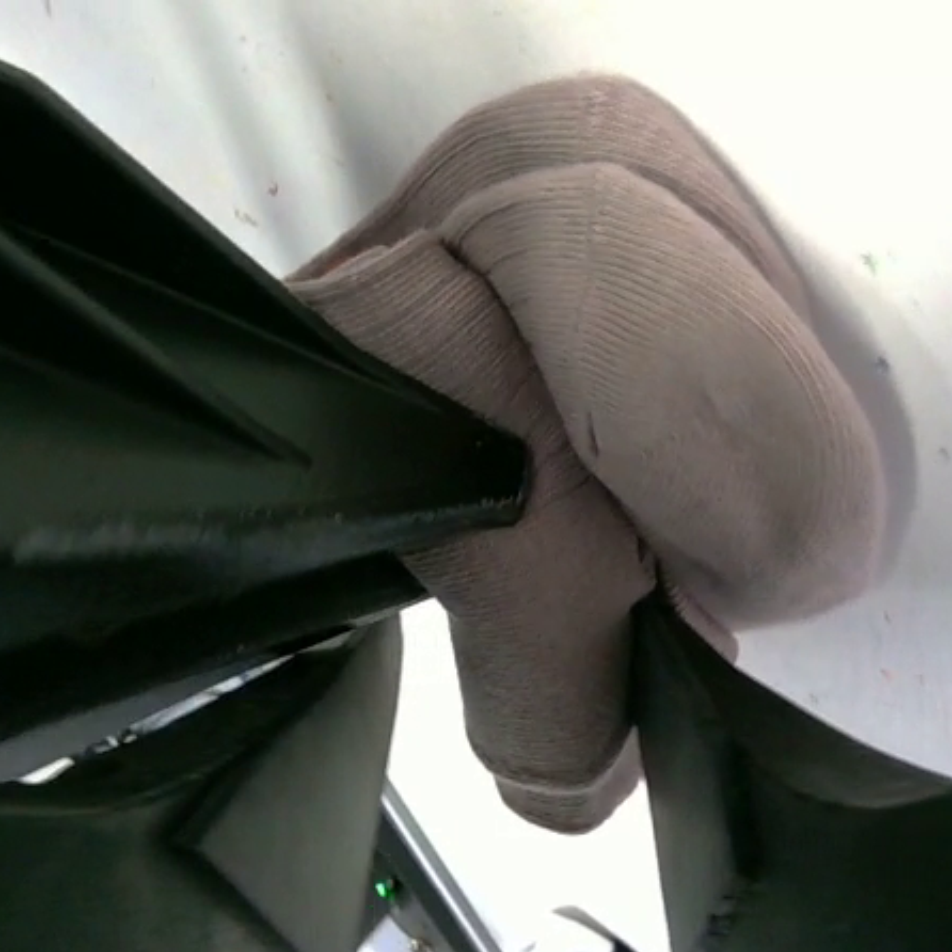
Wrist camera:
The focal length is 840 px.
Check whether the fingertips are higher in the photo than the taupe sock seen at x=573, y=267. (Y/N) N.
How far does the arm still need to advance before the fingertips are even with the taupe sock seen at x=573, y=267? Approx. 5 mm.
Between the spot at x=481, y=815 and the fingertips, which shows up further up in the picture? The fingertips.
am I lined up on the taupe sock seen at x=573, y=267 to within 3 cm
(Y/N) N.
